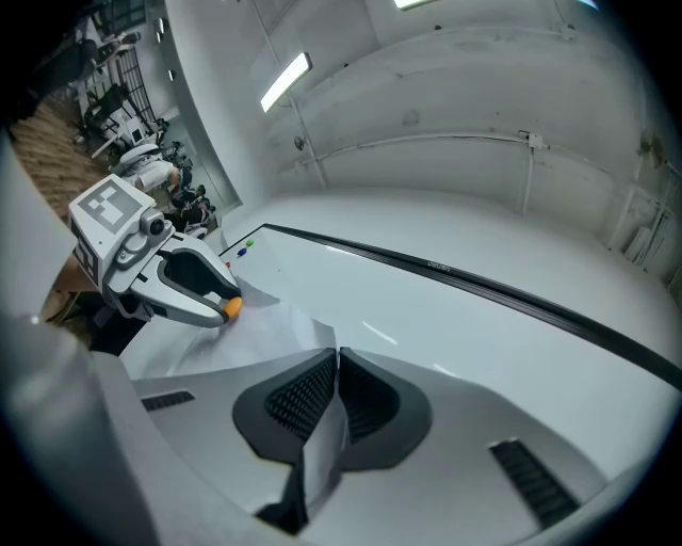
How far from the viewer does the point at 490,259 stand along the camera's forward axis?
582mm

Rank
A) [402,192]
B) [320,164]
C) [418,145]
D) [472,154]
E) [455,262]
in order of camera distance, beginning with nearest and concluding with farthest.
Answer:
1. [455,262]
2. [472,154]
3. [418,145]
4. [402,192]
5. [320,164]

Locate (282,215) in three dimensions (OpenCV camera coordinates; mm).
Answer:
(-742, -698, 1920)

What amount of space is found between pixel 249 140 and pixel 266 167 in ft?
2.337

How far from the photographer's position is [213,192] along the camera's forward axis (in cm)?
324.8

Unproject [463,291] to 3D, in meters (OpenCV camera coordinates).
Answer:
(0.108, 0.019, 0.123)

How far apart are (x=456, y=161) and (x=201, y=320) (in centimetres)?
159.1

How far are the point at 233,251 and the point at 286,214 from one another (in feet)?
5.322

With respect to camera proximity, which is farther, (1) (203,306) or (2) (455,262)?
(2) (455,262)

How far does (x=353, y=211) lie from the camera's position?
1345 mm

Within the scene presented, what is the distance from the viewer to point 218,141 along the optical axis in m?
2.220

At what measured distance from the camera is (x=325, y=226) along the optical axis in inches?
50.53

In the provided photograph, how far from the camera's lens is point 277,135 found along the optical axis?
233.7 centimetres

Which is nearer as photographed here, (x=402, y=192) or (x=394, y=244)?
(x=394, y=244)

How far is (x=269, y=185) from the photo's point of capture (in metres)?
3.234

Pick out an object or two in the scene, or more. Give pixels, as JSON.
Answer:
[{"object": "paper", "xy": [322, 448]}]

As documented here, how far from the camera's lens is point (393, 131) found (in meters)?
1.289

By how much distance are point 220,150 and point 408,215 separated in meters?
3.785
